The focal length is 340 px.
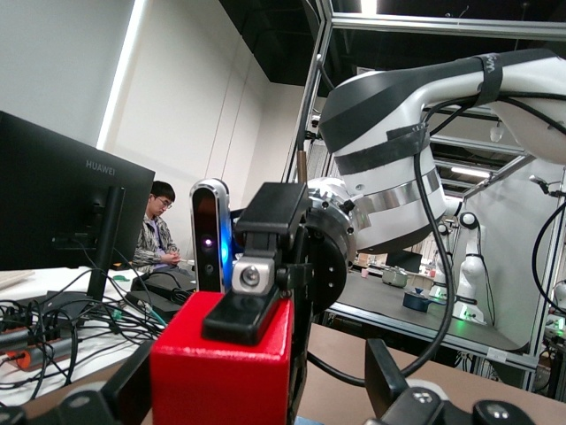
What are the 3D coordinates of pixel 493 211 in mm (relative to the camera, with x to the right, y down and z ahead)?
(1546, -39, 2528)

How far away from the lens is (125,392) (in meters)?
0.117

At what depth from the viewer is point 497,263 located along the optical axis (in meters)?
2.280

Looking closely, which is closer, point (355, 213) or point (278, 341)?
point (278, 341)

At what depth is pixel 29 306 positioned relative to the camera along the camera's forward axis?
668 mm

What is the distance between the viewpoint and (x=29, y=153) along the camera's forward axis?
0.730m

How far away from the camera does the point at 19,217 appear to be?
0.733 metres

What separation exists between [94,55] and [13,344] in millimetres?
2895

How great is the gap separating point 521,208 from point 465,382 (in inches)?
60.17

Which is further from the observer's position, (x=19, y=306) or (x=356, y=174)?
(x=19, y=306)

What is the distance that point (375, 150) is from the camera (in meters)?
0.337

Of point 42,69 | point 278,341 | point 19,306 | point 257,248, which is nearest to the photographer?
point 278,341

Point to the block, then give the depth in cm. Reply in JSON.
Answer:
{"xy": [221, 375], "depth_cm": 11.6}

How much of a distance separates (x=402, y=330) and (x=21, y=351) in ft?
5.352

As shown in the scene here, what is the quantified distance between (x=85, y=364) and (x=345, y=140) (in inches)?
24.51

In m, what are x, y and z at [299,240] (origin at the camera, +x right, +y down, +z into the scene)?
(0.008, 0.014, 0.199)

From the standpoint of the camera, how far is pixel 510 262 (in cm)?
210.9

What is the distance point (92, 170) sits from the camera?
90.7cm
